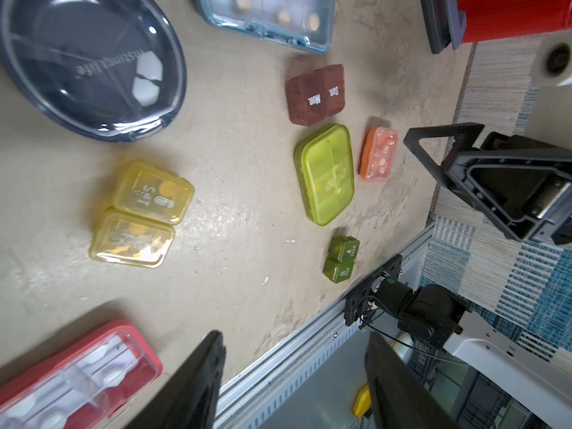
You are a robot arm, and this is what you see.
Which is closer: the surface at column 296, row 149, the surface at column 309, row 17? Answer: I'd say the surface at column 309, row 17.
From where this photo was taken, how far away is the surface at column 519, row 322? Answer: Somewhere near 573 millimeters.
depth from camera for the surface at column 248, row 197 Answer: About 214 millimeters from the camera.
Judge whether the surface at column 138, row 95 lies more than 60 millimeters away from the camera. True or false? Answer: true
In this picture, how far from the camera is the surface at column 196, row 280? Answer: The camera is 208 millimeters from the surface at column 196, row 280.
What's the depth of the surface at column 475, row 33 in this frame? Answer: Around 364 millimeters.
how far the surface at column 309, row 17 from the surface at column 196, row 280 Answer: Best guess: 218 millimeters.
distance from the surface at column 138, row 95 to the surface at column 248, row 197? Answer: My estimate is 107 millimeters.
